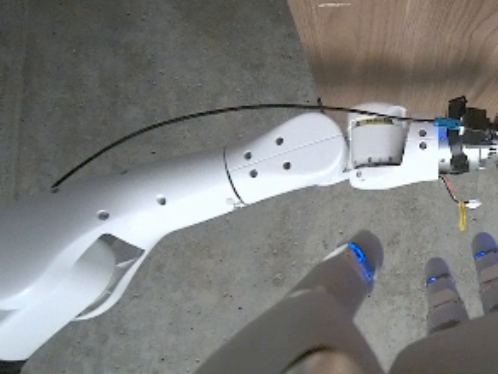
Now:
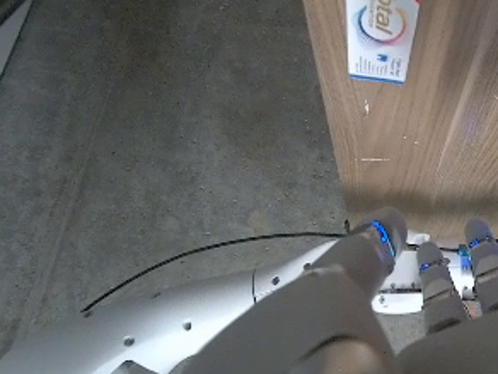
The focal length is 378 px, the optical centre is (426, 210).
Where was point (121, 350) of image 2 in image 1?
[97, 224]
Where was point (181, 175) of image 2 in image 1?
[136, 57]
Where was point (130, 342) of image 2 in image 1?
[105, 216]
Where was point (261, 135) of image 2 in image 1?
[219, 9]
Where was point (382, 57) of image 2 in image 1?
out of view
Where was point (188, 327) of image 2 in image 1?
[162, 202]
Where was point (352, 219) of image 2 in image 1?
[324, 96]
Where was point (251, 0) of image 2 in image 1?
out of view
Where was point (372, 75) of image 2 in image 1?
out of view
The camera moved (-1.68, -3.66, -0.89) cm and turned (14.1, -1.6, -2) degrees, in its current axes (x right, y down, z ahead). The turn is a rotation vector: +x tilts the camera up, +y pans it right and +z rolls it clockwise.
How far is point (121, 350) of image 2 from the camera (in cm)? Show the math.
In image 1: (97, 224)
Lens distortion: small, but non-square pixels can throw off triangulation
Depth ≈ 40.1 cm
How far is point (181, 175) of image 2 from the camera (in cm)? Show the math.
In image 1: (136, 57)
Lens distortion: small, but non-square pixels can throw off triangulation
Depth ≈ 88.3 cm
